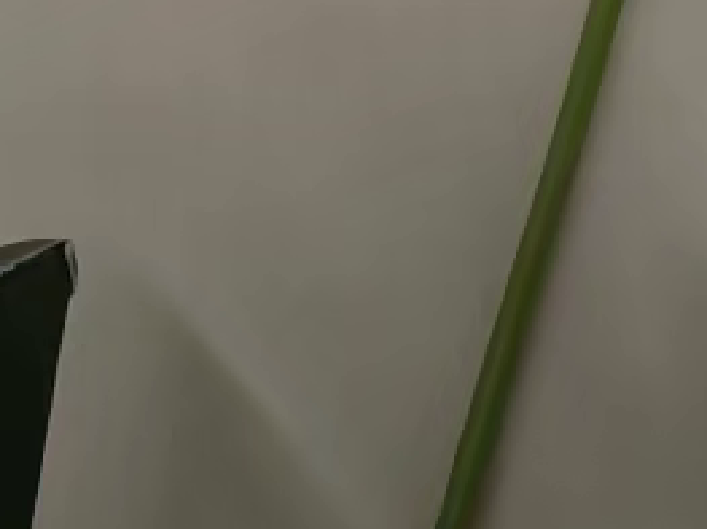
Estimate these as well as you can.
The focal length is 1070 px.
What is the distance between the camera and pixel (x=380, y=412) (cm)? Reply in plain English.
12.7 cm.
How far off is pixel (x=71, y=261) from whoever took this picture (cm)? Reply in plain English.
It's roughly 10.3 cm from the lens.
Checking: how far is pixel (x=555, y=379) from my camera right now (cm)? Reply in plain English.
Depth: 12.6 cm.
Compute the depth of pixel (x=399, y=522) in camera coordinates. Use cm. Reply in plain English.
I'd estimate 12.4 cm.
